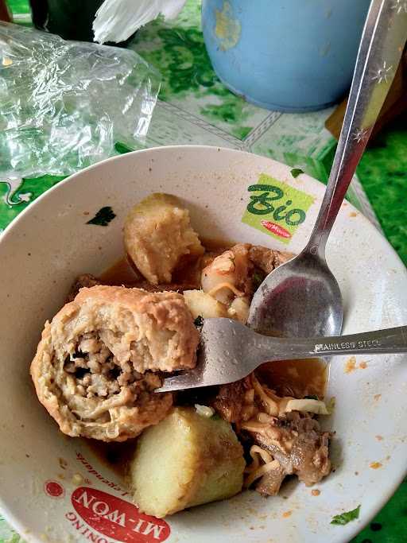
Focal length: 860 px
Query: What's the actual width across the spoon bowl @ (298, 300)?
[A] 44mm
[B] 182mm
[C] 89mm
Result: A
Query: Which lies at a shorter distance from the camera: the chopped meat filling or the spoon bowl @ (298, 300)?
[A] the spoon bowl
[B] the chopped meat filling
Result: B
Query: Determine the physical width of the yellow potato chunk @ (185, 463).
[A] 98mm
[B] 47mm
Result: B
Query: In the real world, how long is the chopped meat filling?
[A] 54mm
[B] 37mm
[C] 79mm
[D] 25mm
Result: B
Query: camera to the yellow potato chunk @ (185, 463) distance pls
[A] 746mm
[B] 343mm
Result: B
